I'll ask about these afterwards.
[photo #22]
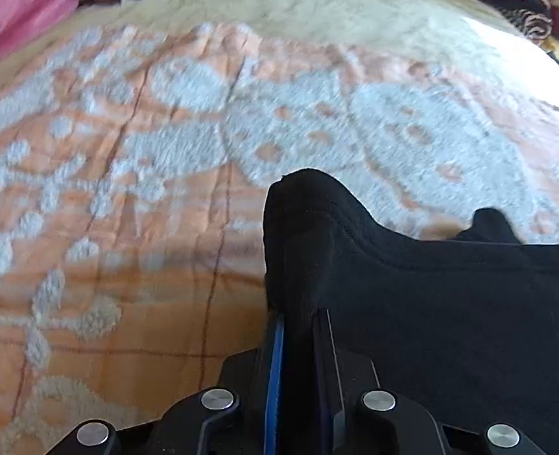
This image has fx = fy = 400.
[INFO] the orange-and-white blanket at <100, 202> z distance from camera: 22.0cm
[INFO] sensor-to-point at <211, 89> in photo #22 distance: 32.0cm
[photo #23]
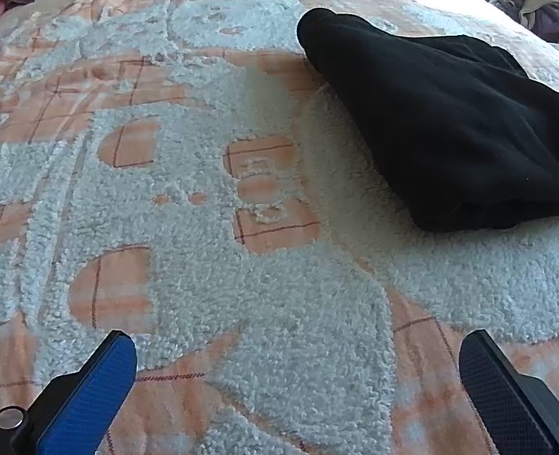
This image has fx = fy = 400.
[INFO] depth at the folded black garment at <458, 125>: 20.7cm
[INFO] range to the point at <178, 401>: 15.2cm
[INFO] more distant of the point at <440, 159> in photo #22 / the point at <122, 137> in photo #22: the point at <440, 159> in photo #22
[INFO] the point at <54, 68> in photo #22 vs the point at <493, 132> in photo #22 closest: the point at <54, 68> in photo #22
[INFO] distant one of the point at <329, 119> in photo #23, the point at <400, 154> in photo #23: the point at <329, 119> in photo #23
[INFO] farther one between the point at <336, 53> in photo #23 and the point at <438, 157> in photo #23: the point at <336, 53> in photo #23
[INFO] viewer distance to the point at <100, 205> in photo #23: 22.7cm
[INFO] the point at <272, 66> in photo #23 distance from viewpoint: 35.7cm
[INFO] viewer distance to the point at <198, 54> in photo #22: 34.1cm
